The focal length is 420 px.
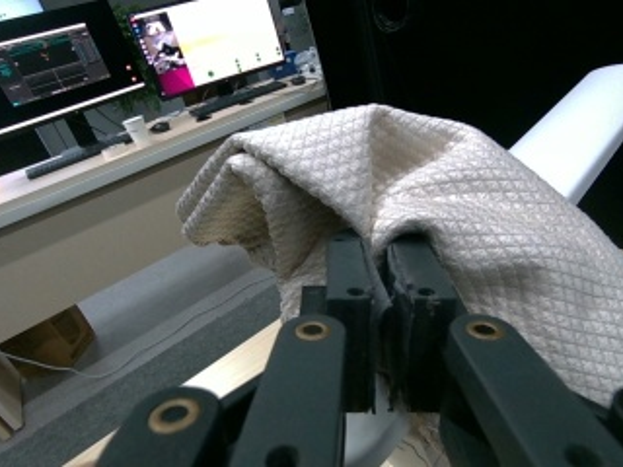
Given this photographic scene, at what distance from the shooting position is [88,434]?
1449 millimetres

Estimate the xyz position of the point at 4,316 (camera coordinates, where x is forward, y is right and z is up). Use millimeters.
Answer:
(1457, -1012, -275)

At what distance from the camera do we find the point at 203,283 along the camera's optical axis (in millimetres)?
2116

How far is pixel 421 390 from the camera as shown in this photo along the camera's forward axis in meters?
0.08

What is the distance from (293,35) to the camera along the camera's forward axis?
12.288ft

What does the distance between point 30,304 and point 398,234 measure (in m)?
1.71

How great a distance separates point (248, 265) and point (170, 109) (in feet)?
2.71

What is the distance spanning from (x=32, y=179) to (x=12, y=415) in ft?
2.73

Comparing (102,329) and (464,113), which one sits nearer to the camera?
(464,113)

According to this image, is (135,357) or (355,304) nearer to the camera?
(355,304)

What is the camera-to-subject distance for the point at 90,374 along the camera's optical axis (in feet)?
5.67

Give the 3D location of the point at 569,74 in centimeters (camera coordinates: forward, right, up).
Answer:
(107.0, 68.3, 42.0)

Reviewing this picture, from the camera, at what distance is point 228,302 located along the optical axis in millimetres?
1903

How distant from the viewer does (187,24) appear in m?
1.83

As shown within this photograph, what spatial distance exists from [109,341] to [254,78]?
4.512 feet

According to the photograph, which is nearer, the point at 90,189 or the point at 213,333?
the point at 90,189

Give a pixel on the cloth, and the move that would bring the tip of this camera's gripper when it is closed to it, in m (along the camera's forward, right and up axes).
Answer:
[452, 224], offset (-0.019, 0.015, 0.010)

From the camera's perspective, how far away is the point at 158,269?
7.783 feet
